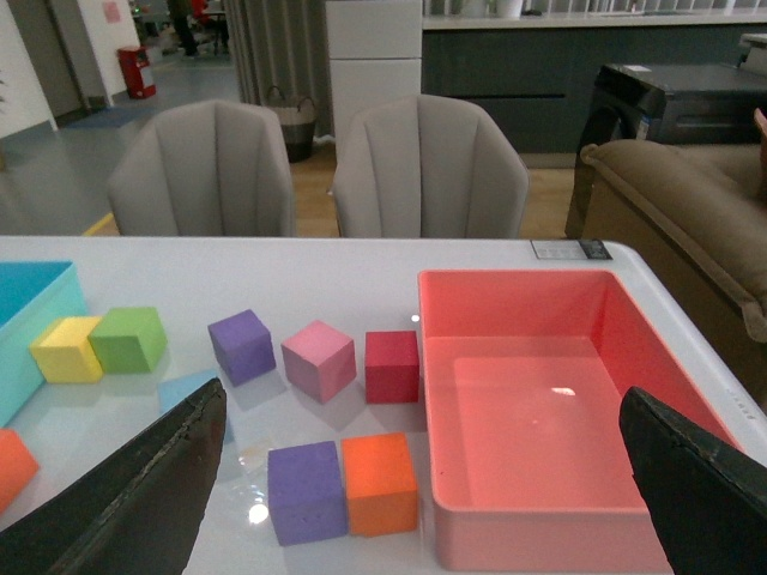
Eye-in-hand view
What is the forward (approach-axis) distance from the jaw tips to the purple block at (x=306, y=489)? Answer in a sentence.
Depth-wise, along the approach, the purple block at (x=306, y=489) lies in front of the fingers by 185 millimeters.

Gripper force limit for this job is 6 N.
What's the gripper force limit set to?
6 N

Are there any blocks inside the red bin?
No, none visible in it.

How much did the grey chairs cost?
Can't tell from a photo.

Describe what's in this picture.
Colored blocks and a red bin sit on a white table between dark gripper fingers, with a teal bin at the left edge and two grey chairs behind.

